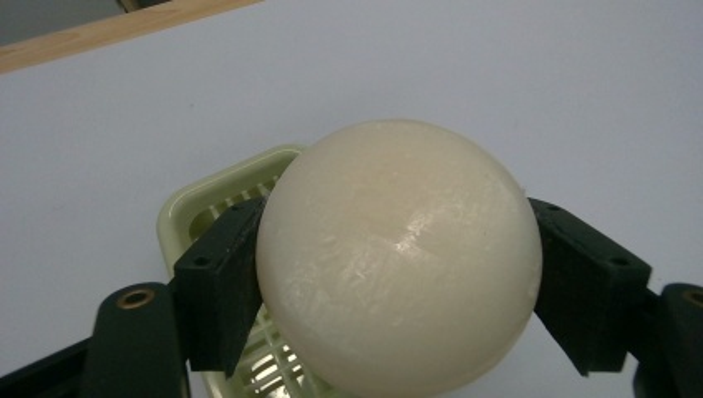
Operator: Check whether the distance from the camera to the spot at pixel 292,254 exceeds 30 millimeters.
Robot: Yes
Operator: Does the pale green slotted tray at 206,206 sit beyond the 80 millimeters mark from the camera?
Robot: Yes
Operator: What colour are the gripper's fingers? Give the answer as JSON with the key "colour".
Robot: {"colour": "black"}
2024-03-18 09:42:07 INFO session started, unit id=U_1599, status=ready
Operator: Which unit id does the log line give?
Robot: U_1599
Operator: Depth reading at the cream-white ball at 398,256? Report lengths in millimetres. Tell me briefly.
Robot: Estimated at 68 millimeters.
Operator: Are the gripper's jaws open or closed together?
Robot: Open, around a round object
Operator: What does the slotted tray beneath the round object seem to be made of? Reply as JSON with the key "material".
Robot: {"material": "plastic"}
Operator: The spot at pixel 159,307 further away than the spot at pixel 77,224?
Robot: No
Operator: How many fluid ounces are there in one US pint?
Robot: 16 fluid ounces
